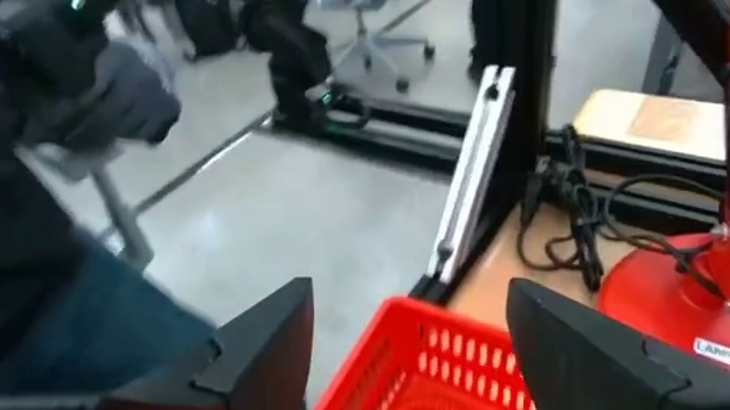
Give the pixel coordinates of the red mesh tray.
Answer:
(416, 386)

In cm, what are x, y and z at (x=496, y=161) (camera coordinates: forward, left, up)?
(33.1, -9.4, 3.1)

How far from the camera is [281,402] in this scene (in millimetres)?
80

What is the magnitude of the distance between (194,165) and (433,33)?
155.6cm

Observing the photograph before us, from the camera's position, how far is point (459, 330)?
234 mm

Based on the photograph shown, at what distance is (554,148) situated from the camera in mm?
355

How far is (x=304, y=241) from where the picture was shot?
1.636 m

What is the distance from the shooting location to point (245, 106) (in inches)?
98.53

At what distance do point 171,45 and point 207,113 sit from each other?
91.6 centimetres

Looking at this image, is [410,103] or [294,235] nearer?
[410,103]

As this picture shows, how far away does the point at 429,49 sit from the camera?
2537mm

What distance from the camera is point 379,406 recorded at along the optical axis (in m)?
0.246

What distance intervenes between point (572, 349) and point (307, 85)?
44.2 cm

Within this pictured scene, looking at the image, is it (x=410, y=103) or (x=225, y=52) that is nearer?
(x=410, y=103)

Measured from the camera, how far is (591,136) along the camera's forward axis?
0.375 m

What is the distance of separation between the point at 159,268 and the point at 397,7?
234.0cm

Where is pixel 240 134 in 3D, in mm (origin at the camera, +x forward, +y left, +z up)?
(2300, 610, 347)
